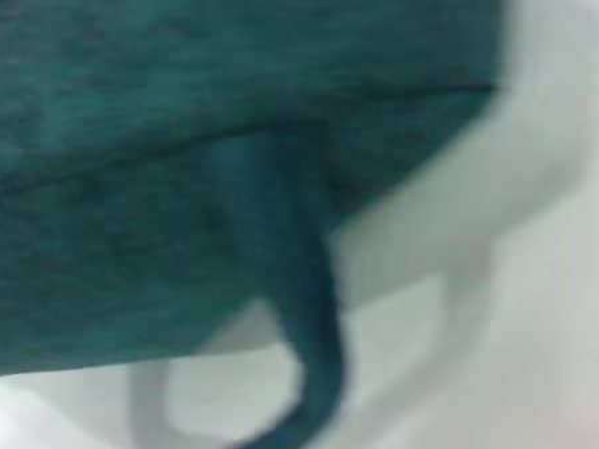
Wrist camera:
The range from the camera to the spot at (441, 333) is 25.2 cm.
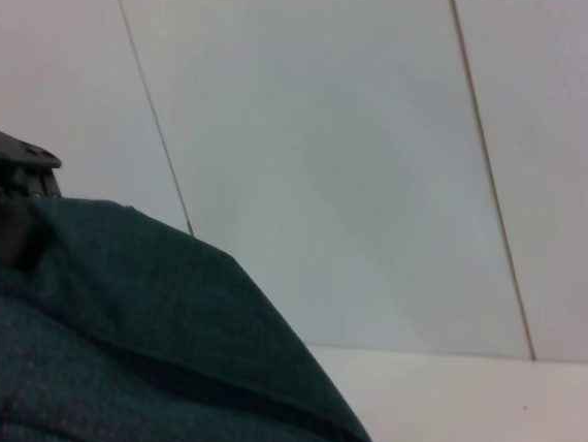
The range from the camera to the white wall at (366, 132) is 49.4 cm.
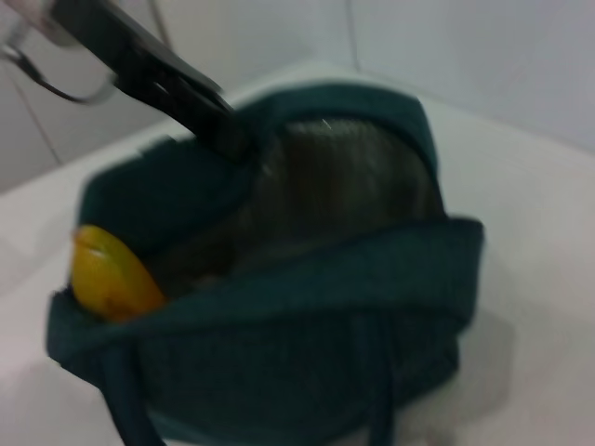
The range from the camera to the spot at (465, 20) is 55.1 cm.
